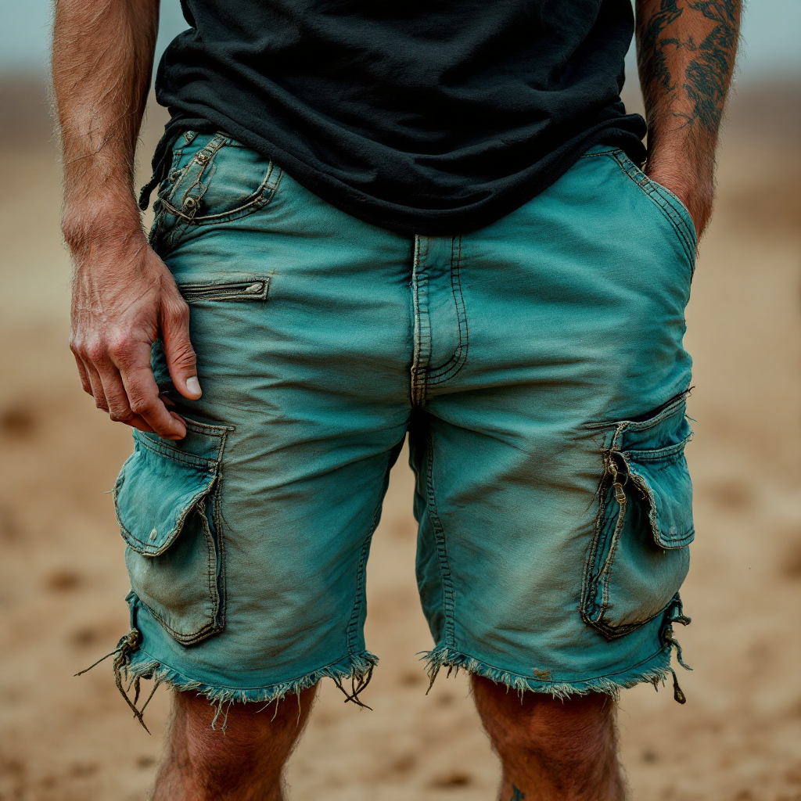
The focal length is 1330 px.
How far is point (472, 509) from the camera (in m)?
1.040
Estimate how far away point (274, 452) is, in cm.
97.2
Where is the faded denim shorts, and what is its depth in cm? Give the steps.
Position in the image: (471, 404)
Endpoints: (114, 493), (687, 385)
Span in pixels = sqrt((687 - 114)^2 + (493 - 385)^2) = 583 px
True span: about 43.3 cm
Distance from the camera = focal length * true span / span in pixels = 1330 * 43.3 / 583 = 98.8 cm
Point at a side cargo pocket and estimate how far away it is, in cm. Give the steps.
Position in the image: (639, 524)
Endpoints: (615, 637), (670, 401)
Span in pixels = sqrt((670 - 615)^2 + (637 - 401)^2) = 242 px
True span: about 18.3 cm
Distance from the camera = focal length * true span / span in pixels = 1330 * 18.3 / 242 = 100.6 cm
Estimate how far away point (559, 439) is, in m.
0.986
